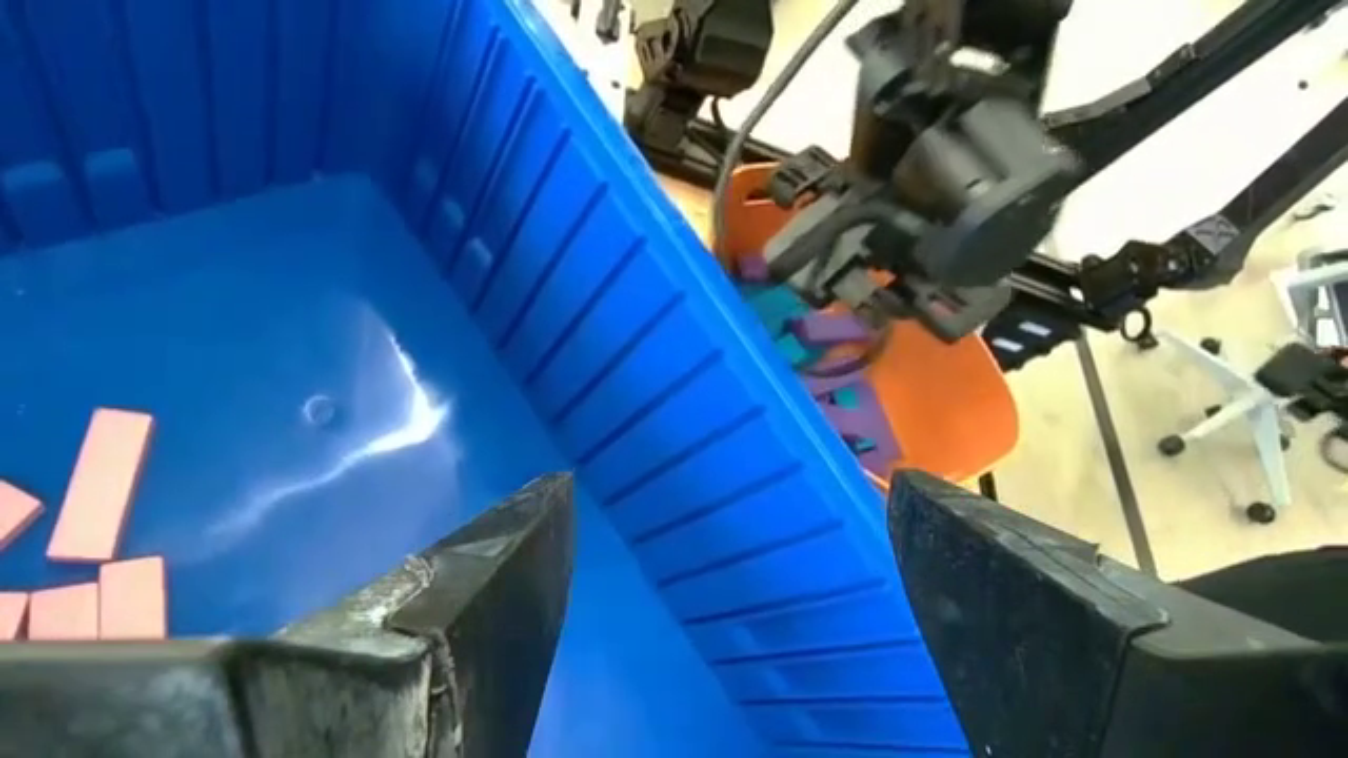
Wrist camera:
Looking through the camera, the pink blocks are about 32.4 centimetres away.
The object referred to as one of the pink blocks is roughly 7.6 centimetres long.
